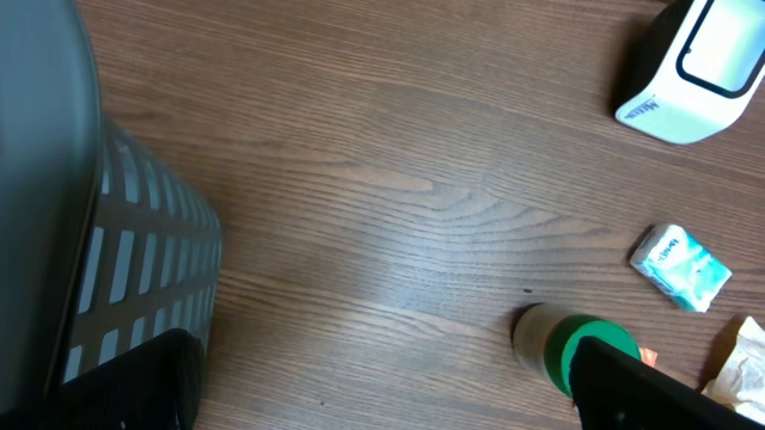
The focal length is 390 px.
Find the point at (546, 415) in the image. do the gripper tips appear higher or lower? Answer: higher
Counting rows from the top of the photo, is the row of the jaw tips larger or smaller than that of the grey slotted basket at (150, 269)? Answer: larger
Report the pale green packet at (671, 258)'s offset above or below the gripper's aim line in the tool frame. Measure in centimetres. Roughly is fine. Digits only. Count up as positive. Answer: -12
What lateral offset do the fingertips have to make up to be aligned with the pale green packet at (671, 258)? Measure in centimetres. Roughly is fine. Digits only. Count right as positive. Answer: +27
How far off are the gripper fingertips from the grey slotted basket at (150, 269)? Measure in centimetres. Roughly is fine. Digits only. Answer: 13
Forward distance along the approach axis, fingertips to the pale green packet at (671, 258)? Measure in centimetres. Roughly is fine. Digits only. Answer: 24
